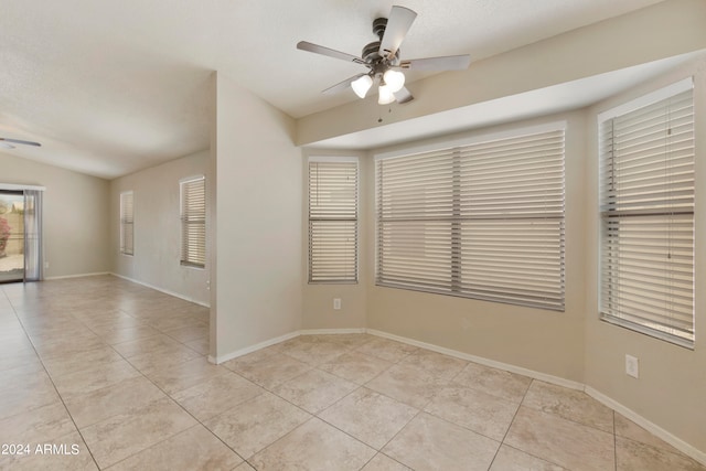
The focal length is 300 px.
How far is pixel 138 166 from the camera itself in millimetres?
6555

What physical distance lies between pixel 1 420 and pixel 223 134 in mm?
2711

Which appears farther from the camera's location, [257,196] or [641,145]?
[257,196]

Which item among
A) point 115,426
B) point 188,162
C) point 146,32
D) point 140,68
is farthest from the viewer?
point 188,162

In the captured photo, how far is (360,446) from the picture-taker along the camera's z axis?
1.85 metres

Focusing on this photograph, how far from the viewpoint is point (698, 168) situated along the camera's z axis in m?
1.79

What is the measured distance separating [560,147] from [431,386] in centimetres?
237

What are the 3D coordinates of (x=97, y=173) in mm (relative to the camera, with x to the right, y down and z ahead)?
(-6648, -1608, 7762)

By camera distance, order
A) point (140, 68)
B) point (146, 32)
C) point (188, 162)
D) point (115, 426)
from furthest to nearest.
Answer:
point (188, 162)
point (140, 68)
point (146, 32)
point (115, 426)

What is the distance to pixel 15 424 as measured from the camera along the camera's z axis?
6.61 ft

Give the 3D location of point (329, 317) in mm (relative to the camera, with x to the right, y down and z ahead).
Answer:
(-304, 1048, 3826)

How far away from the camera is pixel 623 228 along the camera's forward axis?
2250 millimetres

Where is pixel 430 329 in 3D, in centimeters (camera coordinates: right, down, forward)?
(87, 104, 332)

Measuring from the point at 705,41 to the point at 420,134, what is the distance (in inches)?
77.3

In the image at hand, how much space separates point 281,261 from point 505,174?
260 cm

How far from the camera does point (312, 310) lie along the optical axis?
3826 mm

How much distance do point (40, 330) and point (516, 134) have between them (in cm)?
608

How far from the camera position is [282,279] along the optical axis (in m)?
3.61

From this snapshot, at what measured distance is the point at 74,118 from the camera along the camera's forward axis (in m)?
4.25

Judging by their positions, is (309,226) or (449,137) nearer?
(449,137)

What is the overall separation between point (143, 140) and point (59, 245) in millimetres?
5083

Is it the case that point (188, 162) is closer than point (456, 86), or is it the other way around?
point (456, 86)

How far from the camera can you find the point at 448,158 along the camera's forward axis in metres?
3.21
